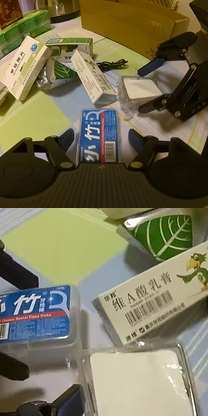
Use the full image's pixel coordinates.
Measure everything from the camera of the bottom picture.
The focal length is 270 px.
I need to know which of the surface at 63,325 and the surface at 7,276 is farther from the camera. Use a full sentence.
Seen from the camera, of the surface at 63,325 and the surface at 7,276 the further one is the surface at 7,276.
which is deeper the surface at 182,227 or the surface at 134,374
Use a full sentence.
Of the pair the surface at 182,227 and the surface at 134,374, the one farther out is the surface at 182,227.
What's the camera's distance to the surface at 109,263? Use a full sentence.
The photo places the surface at 109,263 at a depth of 27.1 cm.
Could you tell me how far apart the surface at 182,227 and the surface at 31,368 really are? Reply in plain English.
Straight-line distance, the surface at 182,227 to the surface at 31,368: 17.9 cm.
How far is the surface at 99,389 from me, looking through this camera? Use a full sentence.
In this image, the depth of the surface at 99,389 is roughly 12.5 cm.
